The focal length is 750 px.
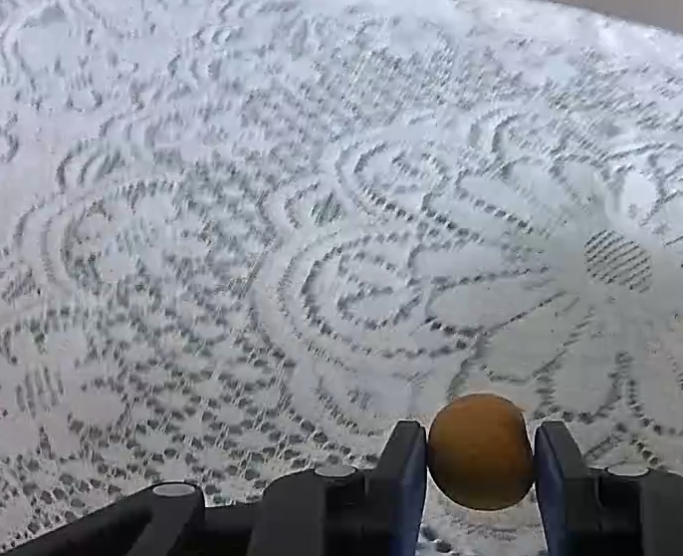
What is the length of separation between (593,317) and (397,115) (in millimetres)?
146

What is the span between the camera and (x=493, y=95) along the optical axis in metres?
0.365

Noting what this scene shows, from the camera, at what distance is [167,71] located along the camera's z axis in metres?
0.362

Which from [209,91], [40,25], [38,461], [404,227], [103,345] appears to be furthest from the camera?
[40,25]

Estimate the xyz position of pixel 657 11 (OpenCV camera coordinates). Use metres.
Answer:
(0.234, -0.205, 0.502)

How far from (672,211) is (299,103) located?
0.583 feet

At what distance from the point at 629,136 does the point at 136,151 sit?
0.234 metres

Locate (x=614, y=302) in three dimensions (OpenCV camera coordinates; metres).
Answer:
(0.096, 0.009, 0.250)

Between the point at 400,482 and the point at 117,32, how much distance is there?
1.176 ft

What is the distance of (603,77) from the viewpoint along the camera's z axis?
1.290 ft

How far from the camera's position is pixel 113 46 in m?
0.383

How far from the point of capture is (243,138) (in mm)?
318

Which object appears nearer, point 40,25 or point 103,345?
point 103,345

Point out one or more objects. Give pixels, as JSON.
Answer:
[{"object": "white lace tablecloth", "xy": [185, 155]}]

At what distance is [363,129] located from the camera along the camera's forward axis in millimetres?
331

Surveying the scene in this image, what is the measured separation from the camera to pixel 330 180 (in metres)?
0.295

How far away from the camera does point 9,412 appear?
203 mm

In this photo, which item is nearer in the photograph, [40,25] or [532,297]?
[532,297]
